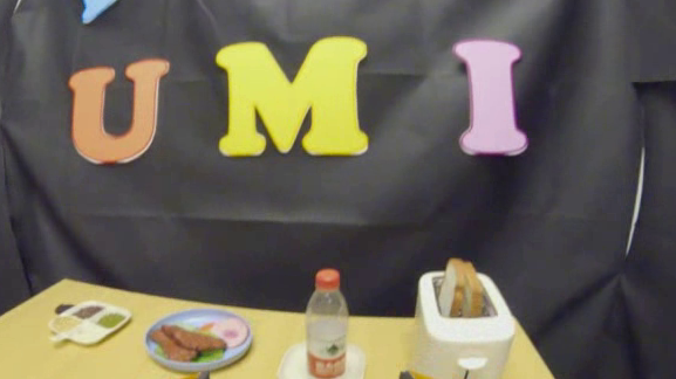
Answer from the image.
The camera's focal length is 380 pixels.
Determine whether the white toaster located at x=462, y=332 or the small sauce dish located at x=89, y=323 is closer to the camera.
The white toaster.
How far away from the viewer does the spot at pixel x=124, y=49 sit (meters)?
About 0.837 m.
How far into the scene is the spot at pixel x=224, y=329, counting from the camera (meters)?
About 0.658 m.
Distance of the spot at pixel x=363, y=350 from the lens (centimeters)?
About 62.9 cm.
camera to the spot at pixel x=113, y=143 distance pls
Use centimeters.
About 85.9 cm.
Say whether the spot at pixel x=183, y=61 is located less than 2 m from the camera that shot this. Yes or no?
Yes.
